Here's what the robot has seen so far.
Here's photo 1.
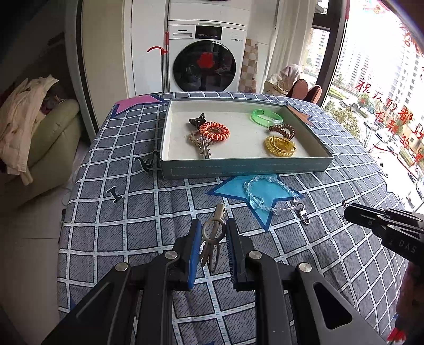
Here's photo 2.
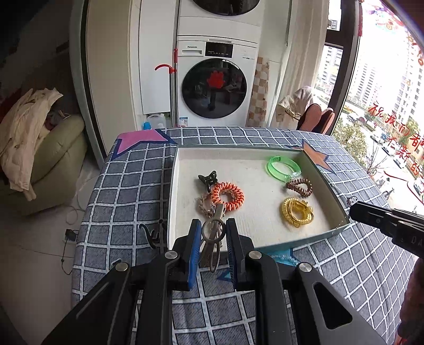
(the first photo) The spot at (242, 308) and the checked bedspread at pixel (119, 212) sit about 7.0 in from each other.
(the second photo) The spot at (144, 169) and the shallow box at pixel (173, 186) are 4.0 in apart.
